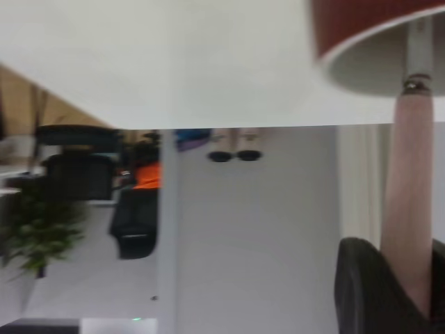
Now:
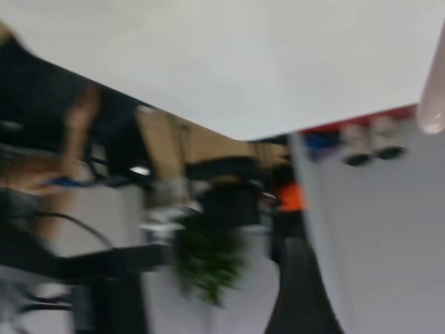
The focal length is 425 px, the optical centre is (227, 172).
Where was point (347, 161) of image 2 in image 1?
[210, 156]
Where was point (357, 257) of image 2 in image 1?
[203, 247]
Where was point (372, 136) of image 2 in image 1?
[237, 137]
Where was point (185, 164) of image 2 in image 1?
[37, 125]
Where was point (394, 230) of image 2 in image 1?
[240, 226]
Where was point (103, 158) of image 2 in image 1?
out of view
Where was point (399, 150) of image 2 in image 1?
[259, 154]
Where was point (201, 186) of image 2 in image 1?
[50, 151]
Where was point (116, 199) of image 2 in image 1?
out of view
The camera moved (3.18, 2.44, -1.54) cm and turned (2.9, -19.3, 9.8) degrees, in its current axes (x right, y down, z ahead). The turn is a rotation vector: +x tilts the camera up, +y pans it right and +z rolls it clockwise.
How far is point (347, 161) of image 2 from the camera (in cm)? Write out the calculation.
In image 1: (210, 156)
Lens distortion: small
Without the rotation = (210, 156) rotated by (-2.9, 19.3, -9.8) degrees = (356, 168)
Shift in x = 356 − 347 = 9 px, too small to triangulate
Depth ≈ 144.7 cm
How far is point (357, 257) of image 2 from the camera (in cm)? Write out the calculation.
In image 1: (203, 247)
Lens distortion: small
Without the rotation = (203, 247) rotated by (-2.9, 19.3, -9.8) degrees = (365, 264)
Shift in x = 365 − 357 = 8 px, too small to triangulate
Depth ≈ 153.9 cm
